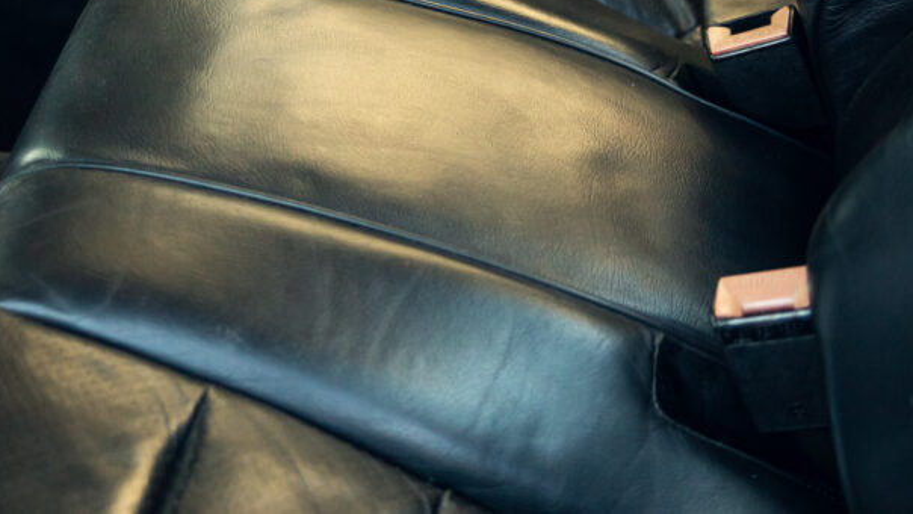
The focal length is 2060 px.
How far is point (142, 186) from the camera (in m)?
1.106
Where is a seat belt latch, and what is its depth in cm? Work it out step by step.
Position in the image: (773, 348)
Edge pixels: (752, 272), (795, 430)
Size in the image = sqrt((795 - 752)^2 + (430 - 272)^2) = 164 px
Real size ≈ 8.3 cm
Distance = focal length * real size / size in the image = 2060 * 8.3 / 164 = 104.3 cm
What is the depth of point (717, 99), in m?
1.254
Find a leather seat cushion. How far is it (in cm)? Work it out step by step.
Position in the image: (425, 132)
Edge pixels: (68, 47), (806, 229)
Size in the image = sqrt((806 - 68)^2 + (229 - 47)^2) = 760 px
Real size ≈ 43.0 cm
Distance = focal length * real size / size in the image = 2060 * 43.0 / 760 = 116.6 cm
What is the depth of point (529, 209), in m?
1.128
